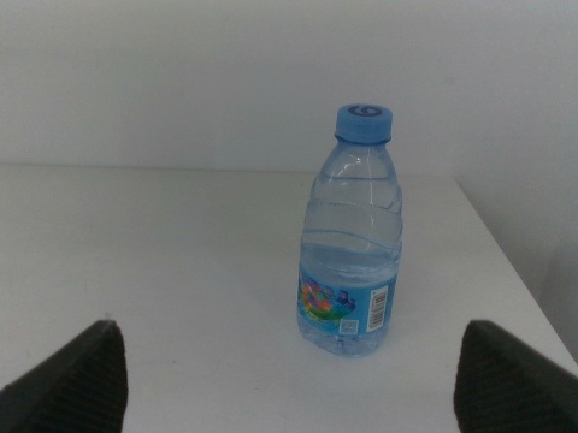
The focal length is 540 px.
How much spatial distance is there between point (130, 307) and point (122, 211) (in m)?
0.159

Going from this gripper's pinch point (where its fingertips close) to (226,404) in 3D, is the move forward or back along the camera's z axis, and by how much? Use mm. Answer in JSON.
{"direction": "forward", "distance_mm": 221}

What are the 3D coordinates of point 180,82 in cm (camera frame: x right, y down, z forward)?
(-12.0, -14.8, 59.6)

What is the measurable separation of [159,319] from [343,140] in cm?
20.0

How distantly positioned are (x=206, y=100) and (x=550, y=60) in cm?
37.1

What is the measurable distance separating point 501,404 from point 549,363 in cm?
1.1

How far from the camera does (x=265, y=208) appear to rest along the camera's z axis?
0.574m

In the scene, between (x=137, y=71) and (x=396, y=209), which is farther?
(x=137, y=71)

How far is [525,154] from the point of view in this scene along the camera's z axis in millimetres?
647

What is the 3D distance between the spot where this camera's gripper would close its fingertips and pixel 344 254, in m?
0.221

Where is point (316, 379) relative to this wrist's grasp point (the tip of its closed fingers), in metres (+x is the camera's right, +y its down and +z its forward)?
(0.017, 0.077, 0.244)

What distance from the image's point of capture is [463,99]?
614mm

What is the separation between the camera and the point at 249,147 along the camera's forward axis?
2.095 feet

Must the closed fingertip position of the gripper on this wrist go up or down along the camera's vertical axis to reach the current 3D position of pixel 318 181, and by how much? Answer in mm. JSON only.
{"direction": "up", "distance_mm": 53}

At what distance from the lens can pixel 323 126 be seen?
0.628 metres

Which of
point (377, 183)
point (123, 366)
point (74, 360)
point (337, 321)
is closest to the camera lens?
point (74, 360)

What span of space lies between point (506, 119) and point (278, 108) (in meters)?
0.256

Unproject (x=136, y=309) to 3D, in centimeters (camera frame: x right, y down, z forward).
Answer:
(-11.6, 7.1, 41.3)

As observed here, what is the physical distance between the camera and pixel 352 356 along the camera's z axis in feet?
1.233

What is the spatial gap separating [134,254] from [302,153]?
25.1 cm

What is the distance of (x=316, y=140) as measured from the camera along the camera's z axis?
0.636 m

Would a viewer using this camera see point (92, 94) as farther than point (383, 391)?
Yes

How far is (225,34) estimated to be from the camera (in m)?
0.571

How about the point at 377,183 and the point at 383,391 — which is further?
the point at 383,391

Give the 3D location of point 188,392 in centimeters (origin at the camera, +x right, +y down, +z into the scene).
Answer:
(-6.4, 11.2, 34.6)

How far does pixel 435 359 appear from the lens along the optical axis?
38.6 cm

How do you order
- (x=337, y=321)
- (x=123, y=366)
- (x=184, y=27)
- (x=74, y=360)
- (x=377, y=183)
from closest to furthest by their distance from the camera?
(x=74, y=360)
(x=123, y=366)
(x=377, y=183)
(x=337, y=321)
(x=184, y=27)
